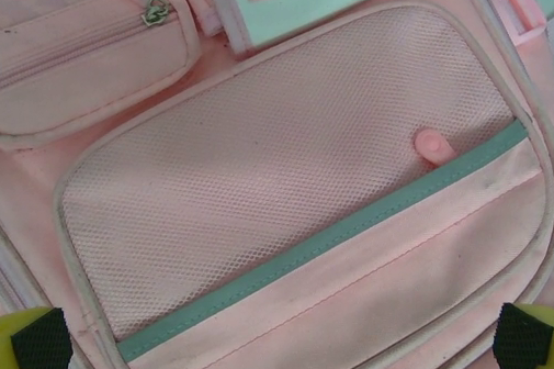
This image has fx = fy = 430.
| the pink bag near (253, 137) left or right of hand | Left. |
| fingertip plane to the pink bag | 0.121 m. |
